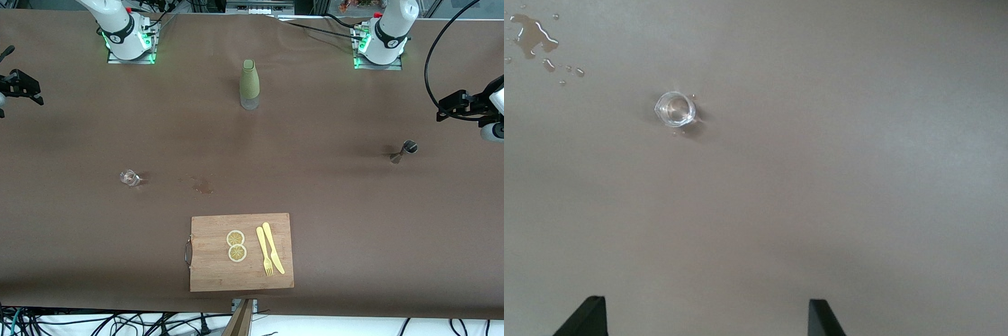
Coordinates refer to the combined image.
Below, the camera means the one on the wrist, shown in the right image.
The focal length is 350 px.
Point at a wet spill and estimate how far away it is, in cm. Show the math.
Pixel: (534, 37)
Endpoints: (519, 45), (541, 25)
Span in pixels = √((541 − 519)² + (45 − 25)²) = 30 px
True span ≈ 4.6 cm
Depth = focal length × true span / span in pixels = 350 × 4.6 / 30 = 53.7 cm
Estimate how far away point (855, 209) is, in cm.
55.4
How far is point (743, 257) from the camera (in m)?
0.575
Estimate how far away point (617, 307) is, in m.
0.599
